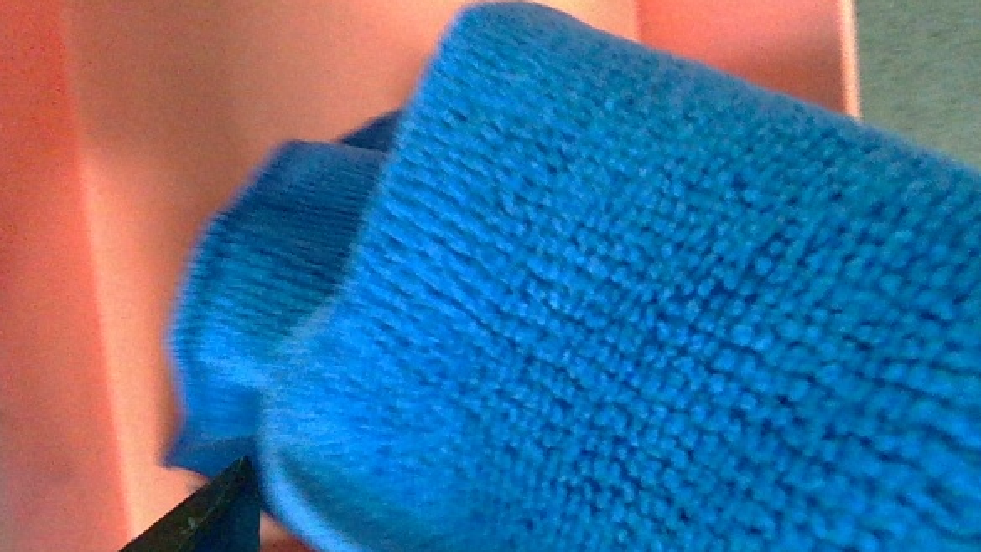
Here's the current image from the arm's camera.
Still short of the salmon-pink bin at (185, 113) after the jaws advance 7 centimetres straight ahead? Yes
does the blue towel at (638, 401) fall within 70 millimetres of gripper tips Yes
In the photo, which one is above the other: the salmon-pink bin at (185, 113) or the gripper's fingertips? The salmon-pink bin at (185, 113)
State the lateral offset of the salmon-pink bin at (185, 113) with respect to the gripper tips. Left 0.111 metres
